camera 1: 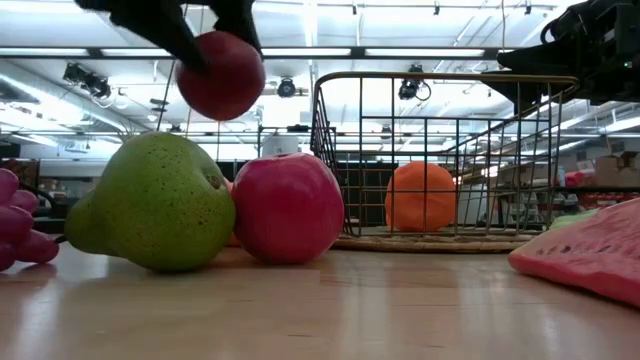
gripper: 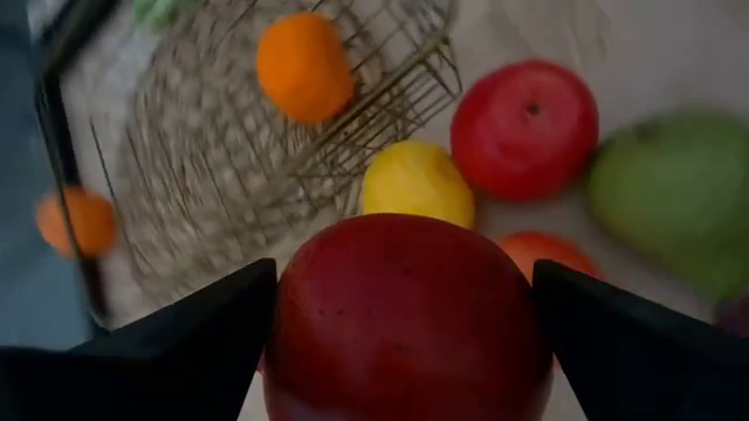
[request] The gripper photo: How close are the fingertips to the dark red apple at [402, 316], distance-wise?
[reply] 0.9 in.
